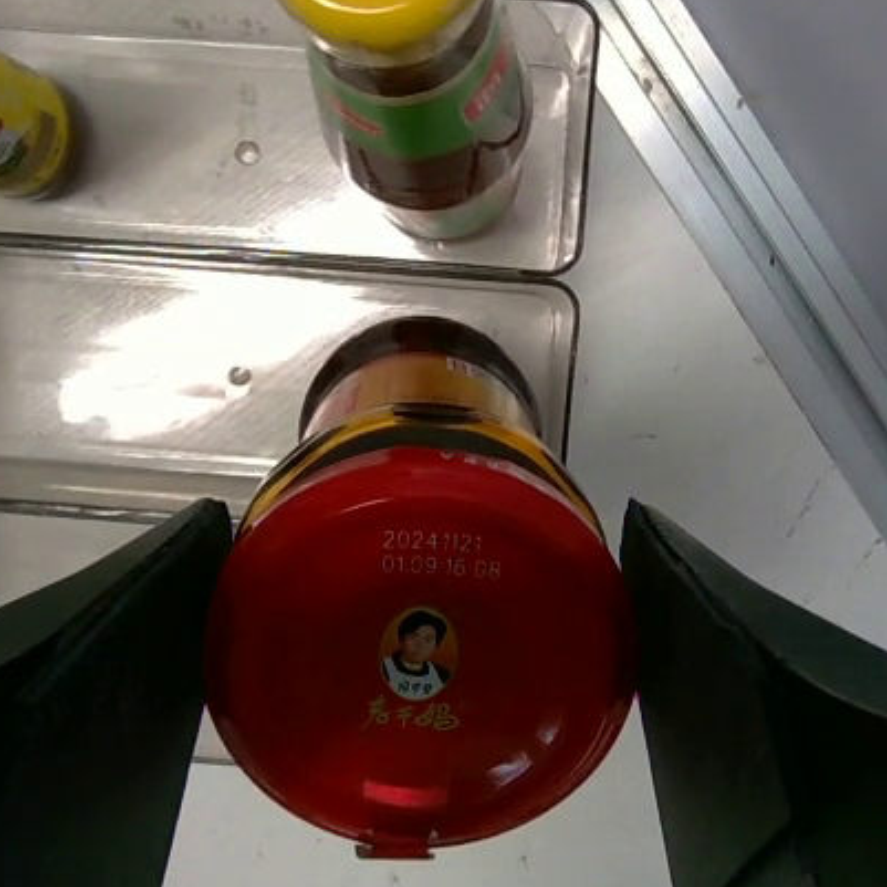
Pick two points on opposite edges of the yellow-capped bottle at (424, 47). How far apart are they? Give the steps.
Actual size ≈ 3.5 cm
Opposite edges: (311, 69), (509, 31)
Apparent size = sqrt((509 - 311)^2 + (69 - 31)^2) = 202 px
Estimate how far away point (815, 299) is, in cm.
32.7
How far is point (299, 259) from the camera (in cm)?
30.9
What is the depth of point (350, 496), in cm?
11.8
